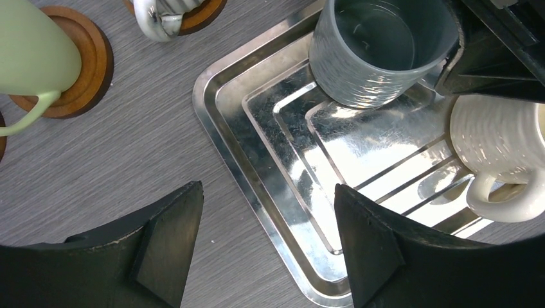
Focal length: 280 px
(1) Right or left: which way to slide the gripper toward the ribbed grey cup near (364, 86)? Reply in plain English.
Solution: To line up with the ribbed grey cup near (364, 86), the gripper must shift right.
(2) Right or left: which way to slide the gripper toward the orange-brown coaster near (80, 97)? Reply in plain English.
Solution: To line up with the orange-brown coaster near (80, 97), the gripper must shift left.
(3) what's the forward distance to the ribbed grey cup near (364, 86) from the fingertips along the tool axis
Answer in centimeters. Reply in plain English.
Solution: Along where the gripper points, the separation between its tips and the ribbed grey cup near (364, 86) is 9.5cm.
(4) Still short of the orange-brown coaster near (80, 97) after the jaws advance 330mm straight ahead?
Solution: No
